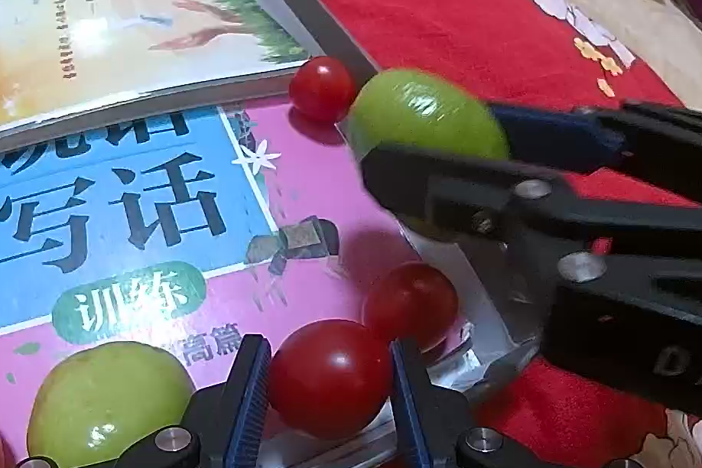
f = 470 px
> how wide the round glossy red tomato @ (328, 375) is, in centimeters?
2.8
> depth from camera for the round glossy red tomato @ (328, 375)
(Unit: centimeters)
10.2
